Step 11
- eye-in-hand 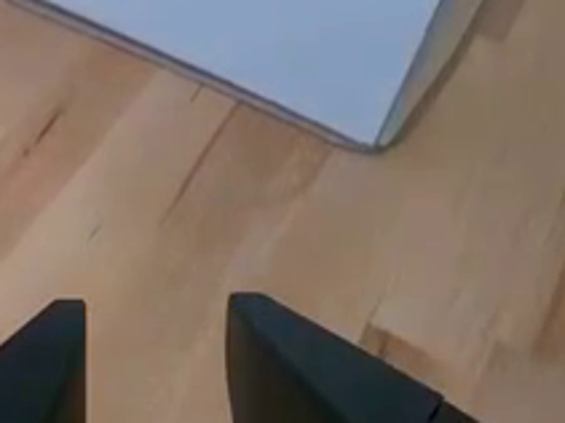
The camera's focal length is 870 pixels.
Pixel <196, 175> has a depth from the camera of 38.1 cm.
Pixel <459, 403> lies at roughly 34.9 cm from the camera.
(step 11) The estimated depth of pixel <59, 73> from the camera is 39.8 cm.
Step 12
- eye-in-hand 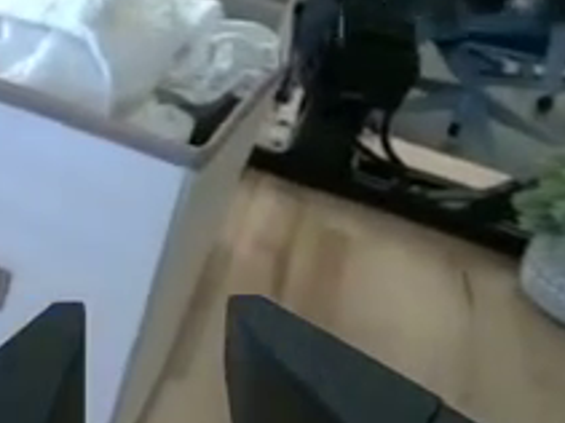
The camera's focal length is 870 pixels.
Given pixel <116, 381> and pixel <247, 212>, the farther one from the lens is pixel <247, 212>.
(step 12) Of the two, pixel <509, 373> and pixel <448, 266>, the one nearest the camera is pixel <509, 373>.
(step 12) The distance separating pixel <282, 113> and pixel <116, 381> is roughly 49.9 cm.
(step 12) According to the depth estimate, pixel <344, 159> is 85.4 cm from the camera.
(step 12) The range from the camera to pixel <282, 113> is 88.0 cm.
